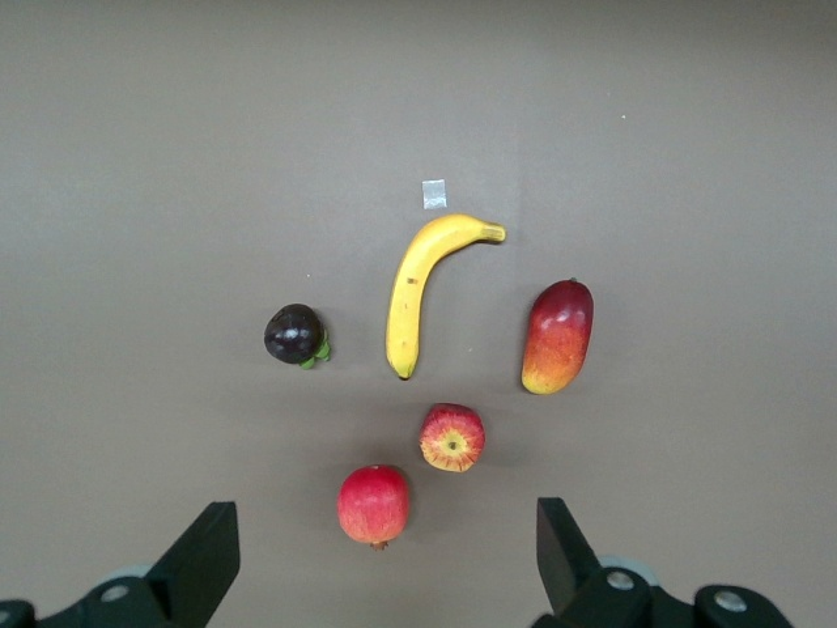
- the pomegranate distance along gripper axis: 33.1 cm
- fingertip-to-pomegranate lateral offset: 3.7 cm to the left
